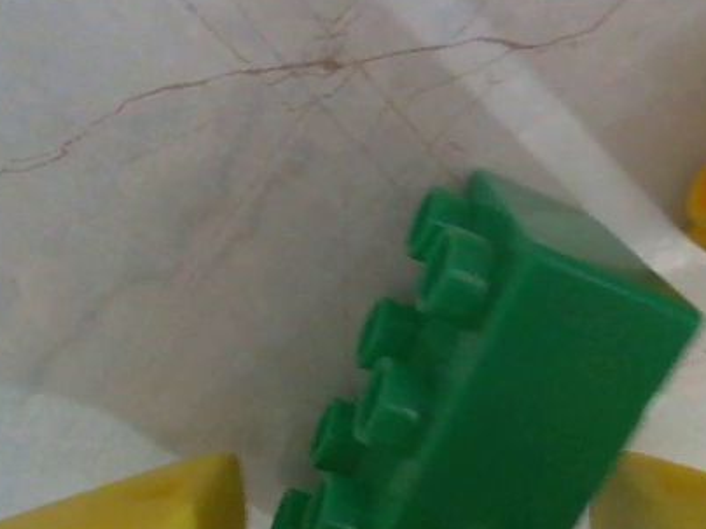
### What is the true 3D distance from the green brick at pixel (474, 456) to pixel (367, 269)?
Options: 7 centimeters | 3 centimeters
3 centimeters

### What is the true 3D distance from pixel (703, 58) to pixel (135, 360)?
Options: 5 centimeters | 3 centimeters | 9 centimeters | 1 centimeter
9 centimeters

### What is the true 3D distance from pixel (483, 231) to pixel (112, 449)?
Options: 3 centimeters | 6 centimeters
6 centimeters

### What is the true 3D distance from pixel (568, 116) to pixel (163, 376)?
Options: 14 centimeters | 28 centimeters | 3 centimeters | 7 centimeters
7 centimeters

